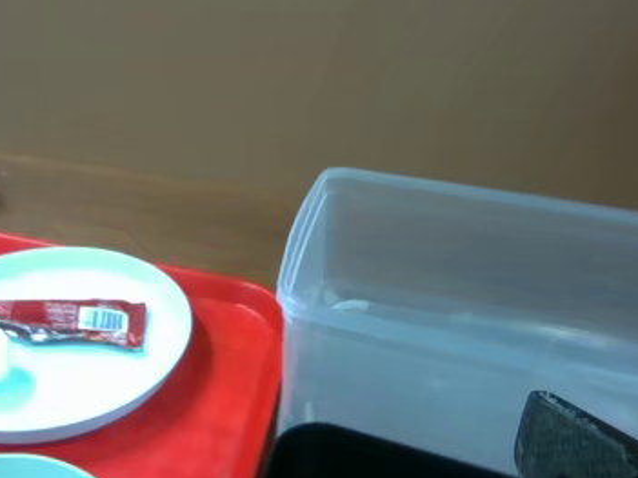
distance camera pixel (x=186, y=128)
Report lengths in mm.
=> about 611 millimeters
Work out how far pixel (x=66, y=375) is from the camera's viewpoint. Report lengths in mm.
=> about 342 millimeters
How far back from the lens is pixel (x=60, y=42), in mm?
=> about 580 millimeters
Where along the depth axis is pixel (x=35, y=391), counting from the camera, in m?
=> about 0.327 meters
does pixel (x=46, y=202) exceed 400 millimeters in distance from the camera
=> yes
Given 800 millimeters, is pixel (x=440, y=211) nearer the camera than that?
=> yes
